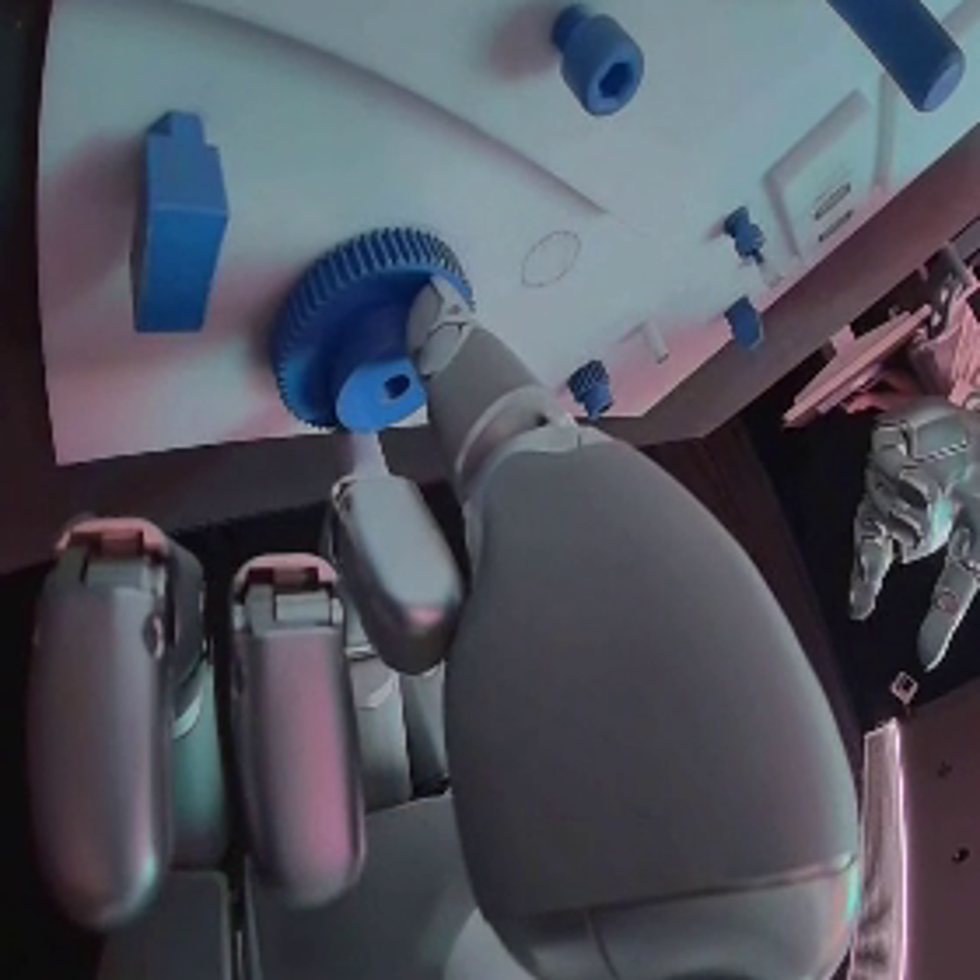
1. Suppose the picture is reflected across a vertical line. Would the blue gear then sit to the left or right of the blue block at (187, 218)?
left
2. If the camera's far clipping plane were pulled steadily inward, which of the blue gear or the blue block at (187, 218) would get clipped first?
the blue gear
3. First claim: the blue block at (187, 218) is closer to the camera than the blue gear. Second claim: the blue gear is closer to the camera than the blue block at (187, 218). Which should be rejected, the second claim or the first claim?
the second claim
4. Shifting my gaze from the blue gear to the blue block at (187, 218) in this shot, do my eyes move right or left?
left
